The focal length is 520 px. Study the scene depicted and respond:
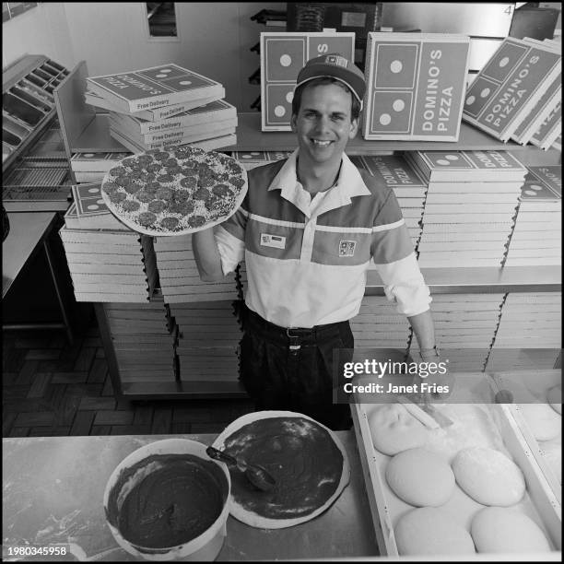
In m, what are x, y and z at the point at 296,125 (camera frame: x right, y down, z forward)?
(0.04, -0.47, 1.57)

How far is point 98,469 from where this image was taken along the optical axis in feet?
4.70

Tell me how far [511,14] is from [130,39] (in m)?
3.83

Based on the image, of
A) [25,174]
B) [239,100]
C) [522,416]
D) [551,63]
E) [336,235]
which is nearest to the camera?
[522,416]

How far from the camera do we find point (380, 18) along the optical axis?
192 inches

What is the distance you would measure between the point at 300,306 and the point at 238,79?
4.70 metres

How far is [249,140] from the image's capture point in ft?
7.77

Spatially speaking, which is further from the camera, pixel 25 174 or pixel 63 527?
pixel 25 174

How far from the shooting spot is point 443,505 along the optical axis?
1240mm

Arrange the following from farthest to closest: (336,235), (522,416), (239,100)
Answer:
(239,100) > (336,235) > (522,416)

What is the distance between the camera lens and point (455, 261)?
2529 millimetres

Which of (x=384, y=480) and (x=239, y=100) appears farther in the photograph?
(x=239, y=100)

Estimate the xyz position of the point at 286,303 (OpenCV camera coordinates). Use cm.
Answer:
(1, 7, 181)

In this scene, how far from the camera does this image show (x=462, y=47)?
85.5 inches

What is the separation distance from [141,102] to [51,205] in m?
1.07

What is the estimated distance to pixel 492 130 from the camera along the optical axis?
94.0 inches

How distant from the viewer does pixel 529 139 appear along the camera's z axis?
7.66 ft

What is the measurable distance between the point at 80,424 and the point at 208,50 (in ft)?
14.2

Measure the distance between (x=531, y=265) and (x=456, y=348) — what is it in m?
0.55

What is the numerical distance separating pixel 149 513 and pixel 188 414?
71.7 inches

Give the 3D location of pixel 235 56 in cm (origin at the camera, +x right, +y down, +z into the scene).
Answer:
(-51, -245, 571)

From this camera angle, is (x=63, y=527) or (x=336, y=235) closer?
(x=63, y=527)

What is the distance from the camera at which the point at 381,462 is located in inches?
52.2
